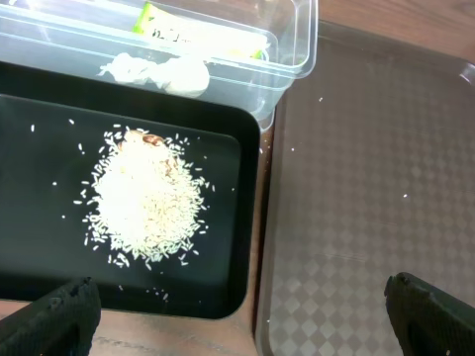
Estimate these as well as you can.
[request] left or right of the gripper, the black tray at column 4, row 250?
[reply] left
[request] What's the distance to the black tray at column 4, row 250 from the camera position in m? Digits only.
[reply] 0.261
